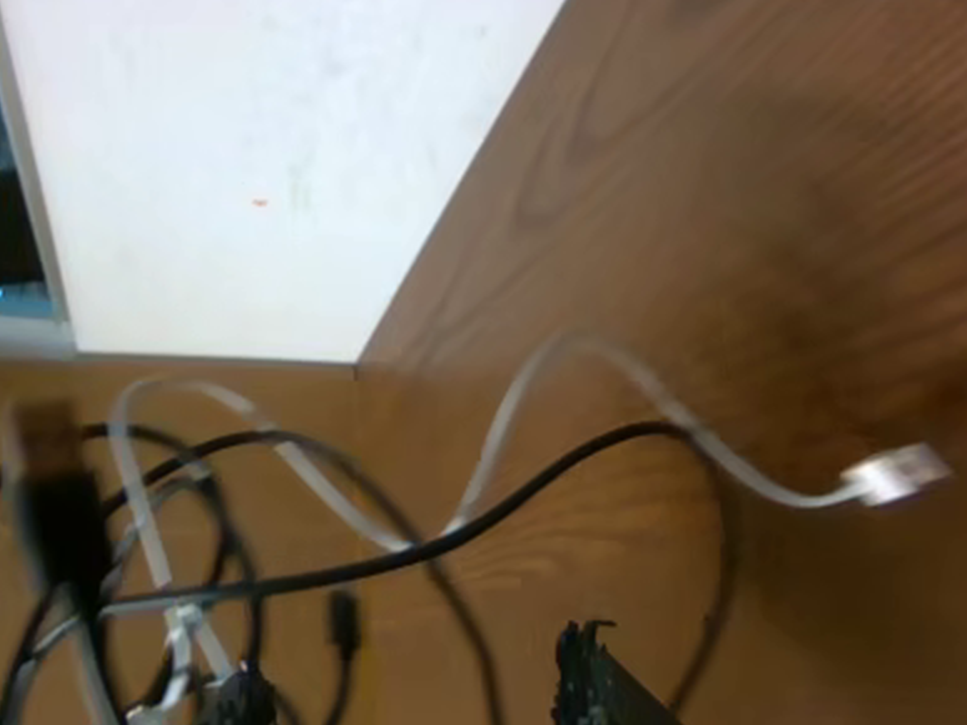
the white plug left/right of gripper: Right.
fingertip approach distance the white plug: 170 mm.
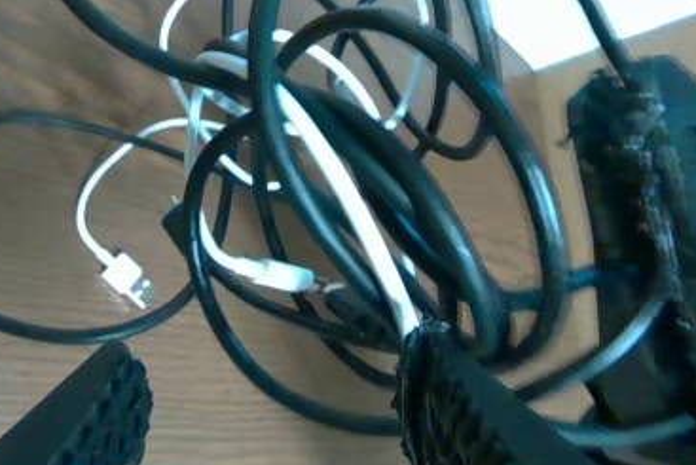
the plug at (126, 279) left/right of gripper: Left.
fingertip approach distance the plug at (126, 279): 174 mm.
